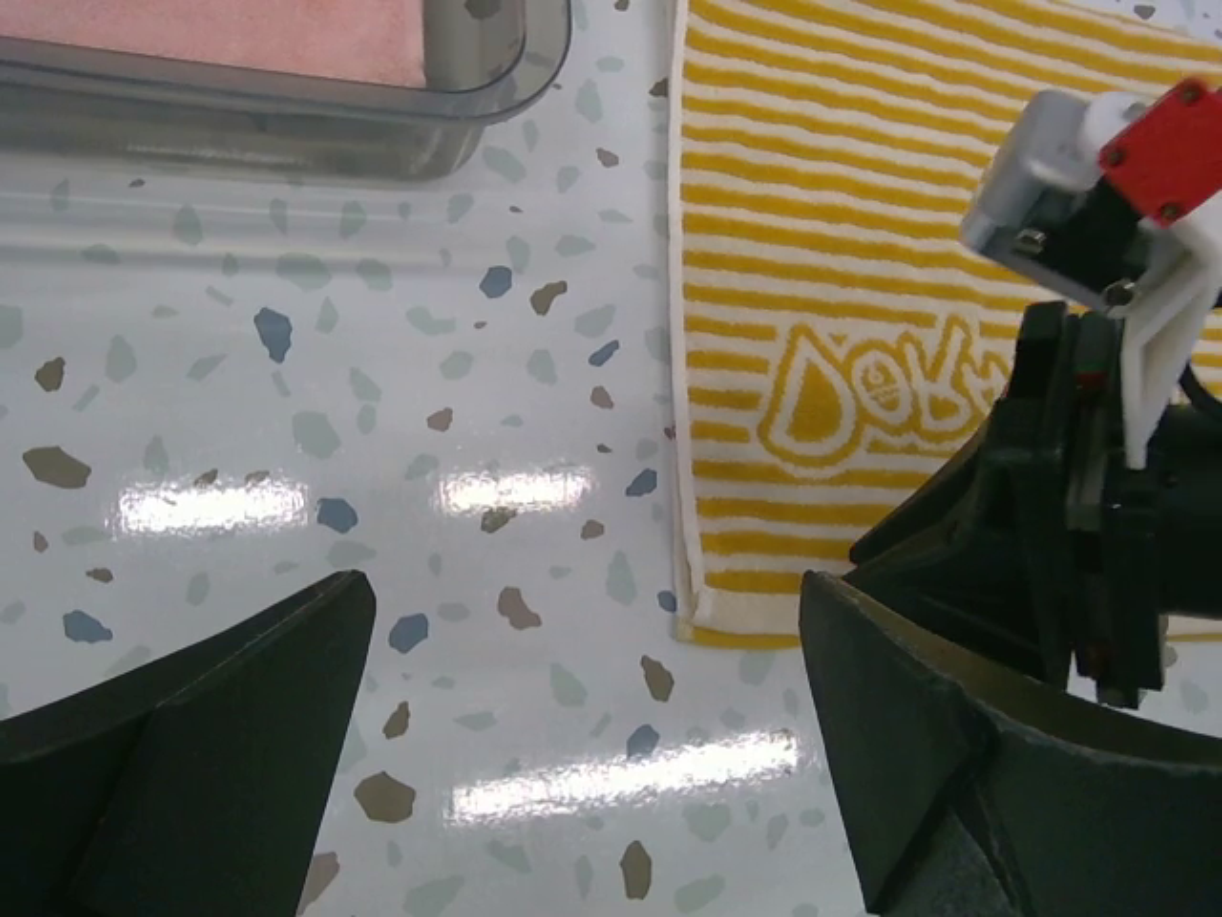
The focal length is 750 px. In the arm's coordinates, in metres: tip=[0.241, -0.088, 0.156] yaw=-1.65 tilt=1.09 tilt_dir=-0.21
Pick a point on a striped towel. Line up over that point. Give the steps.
Striped towel: pixel (846, 335)
Where the gripper would land: (499, 611)
Gap right in the image ≈ 0.153 m
Gap up in the image ≈ 0.127 m
Image right, in the arm's axes = (cos(yaw), sin(yaw)) = (cos(-1.65), sin(-1.65)) = (-0.079, -0.997)
Image up, in the arm's axes = (-sin(yaw), cos(yaw)) = (0.997, -0.079)
Move = gap right * image right + gap up * image up = 0.153 * (-0.079, -0.997) + 0.127 * (0.997, -0.079) = (0.115, -0.163) m
Goal = tip + move = (0.241, -0.088) + (0.115, -0.163) = (0.356, -0.251) m
Distance to move = sqrt(0.115^2 + (-0.163)^2) = 0.199 m
Lined up already (within 0.02 m)? 0.199 >= 0.02, so no
